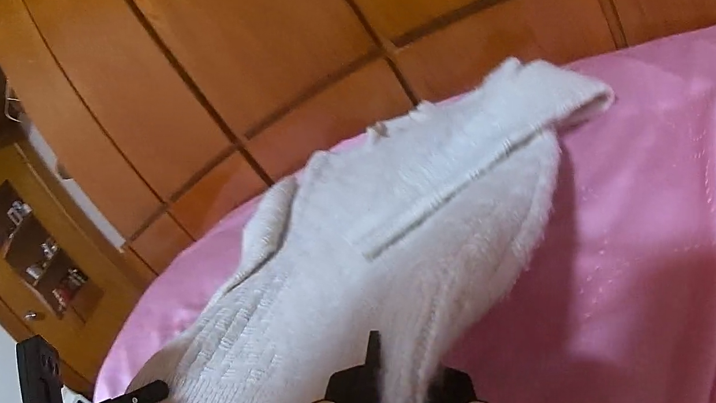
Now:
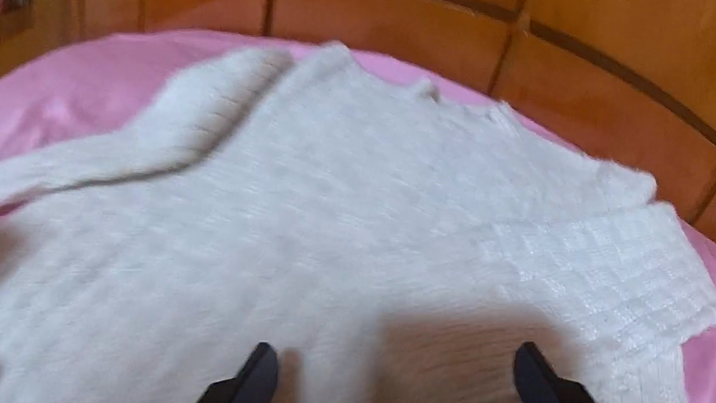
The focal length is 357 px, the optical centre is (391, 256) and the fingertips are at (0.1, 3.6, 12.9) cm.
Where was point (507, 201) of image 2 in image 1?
[420, 155]
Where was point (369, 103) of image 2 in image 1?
[348, 166]
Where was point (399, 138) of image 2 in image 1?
[365, 171]
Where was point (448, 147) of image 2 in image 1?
[391, 154]
